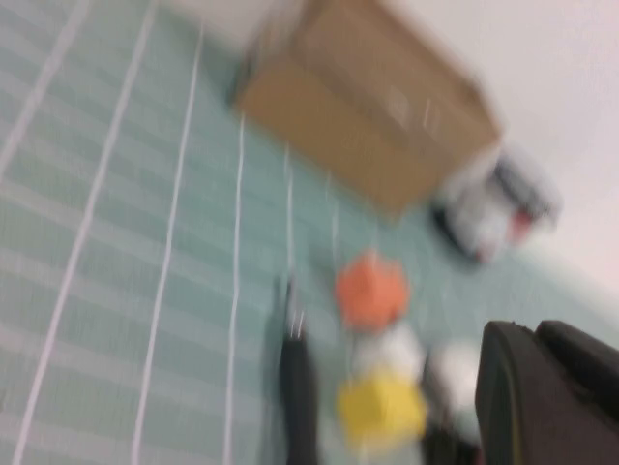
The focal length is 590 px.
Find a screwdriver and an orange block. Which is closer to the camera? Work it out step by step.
Screwdriver: pixel (297, 387), depth: about 33.1 cm
Orange block: pixel (370, 288), depth: about 40.2 cm
Comparison: 33.1 < 40.2
Answer: screwdriver
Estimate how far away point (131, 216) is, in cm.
34.4
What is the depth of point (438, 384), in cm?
43.2
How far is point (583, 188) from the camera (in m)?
0.732
